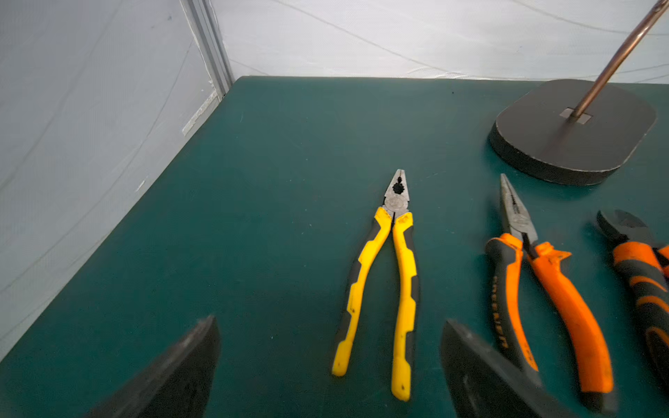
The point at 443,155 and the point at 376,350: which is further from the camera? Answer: The point at 443,155
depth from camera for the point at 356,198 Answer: About 0.241 meters
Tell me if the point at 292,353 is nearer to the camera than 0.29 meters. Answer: Yes
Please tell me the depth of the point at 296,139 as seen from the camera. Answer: About 0.312 meters
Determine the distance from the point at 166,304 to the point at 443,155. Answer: About 0.304 meters
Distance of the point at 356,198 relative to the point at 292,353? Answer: About 0.139 meters
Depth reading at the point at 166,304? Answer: About 0.185 meters
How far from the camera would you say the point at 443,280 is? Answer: About 0.182 meters
